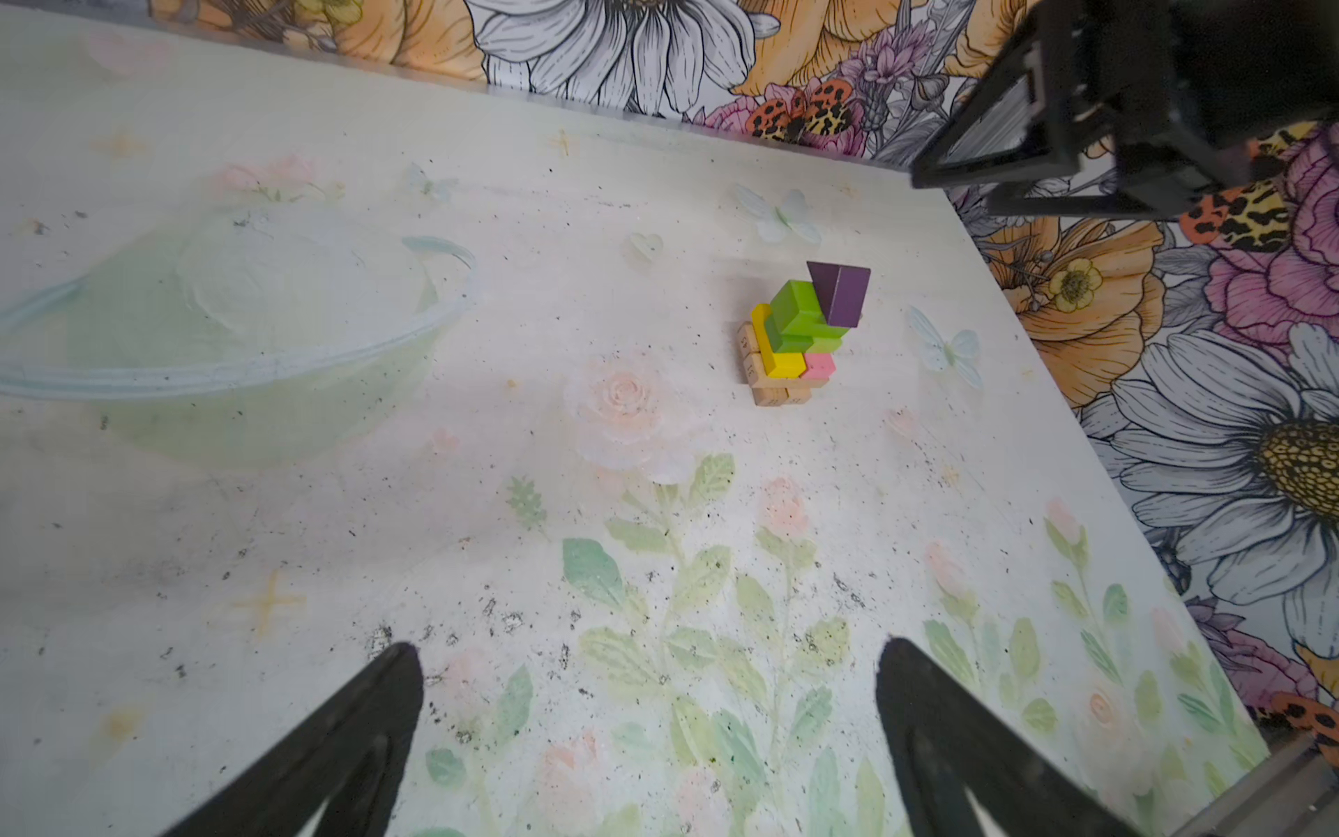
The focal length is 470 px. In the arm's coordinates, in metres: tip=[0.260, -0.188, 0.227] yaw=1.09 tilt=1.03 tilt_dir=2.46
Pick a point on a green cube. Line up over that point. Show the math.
Green cube: at (797, 312)
Spot straight below the gripper: (528, 691)
Offset right in the picture ≈ 0.158 m
Offset up in the picture ≈ 0.228 m
Picture right, in the arm's axes = (cos(yaw), sin(yaw)) = (cos(1.09), sin(1.09)) = (0.462, 0.887)
Picture up, in the arm's axes = (-sin(yaw), cos(yaw)) = (-0.887, 0.462)
Move = offset right × picture right + offset up × picture up = 0.158 × (0.462, 0.887) + 0.228 × (-0.887, 0.462) = (-0.129, 0.245) m
Target = tip + move = (0.260, -0.188) + (-0.129, 0.245) = (0.131, 0.057) m
Distance to move = √((-0.129)² + 0.245²) = 0.277 m
Already lined up (within 0.02 m)? 0.277 ≥ 0.02, so no
